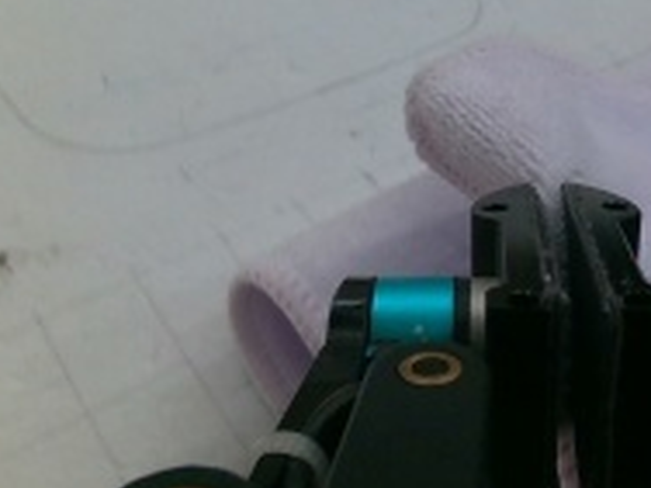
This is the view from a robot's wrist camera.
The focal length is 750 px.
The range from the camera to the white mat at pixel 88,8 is 0.226 m.
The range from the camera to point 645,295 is 0.075 m.
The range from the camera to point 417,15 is 0.236 m.
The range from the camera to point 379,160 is 0.195 m.
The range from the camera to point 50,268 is 0.170 m.
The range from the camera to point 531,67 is 0.135 m.
